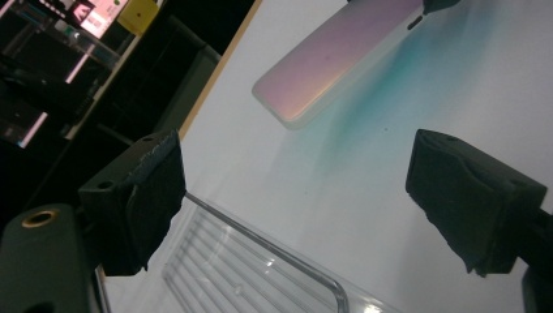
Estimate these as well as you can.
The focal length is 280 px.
How much is the distance from the case located at (333, 72) to the package located at (249, 261)? Answer: approximately 15.8 cm
Tell me the distance between the camera and the package located at (249, 261). Answer: approximately 22.9 cm
For this image, determine the depth of the case located at (333, 72). Answer: approximately 17.7 cm
Of the spot at pixel (188, 95) and the spot at pixel (206, 18), which sits deeper in the scene? Answer: the spot at pixel (206, 18)
In this picture, how far from the camera is the spot at pixel (388, 21)? Answer: approximately 17.4 cm
From this vantage point, how far off is the spot at pixel (192, 224)? Answer: approximately 31.6 cm
how far away is the spot at pixel (427, 114) from the camera in this shot Answer: approximately 18.9 cm
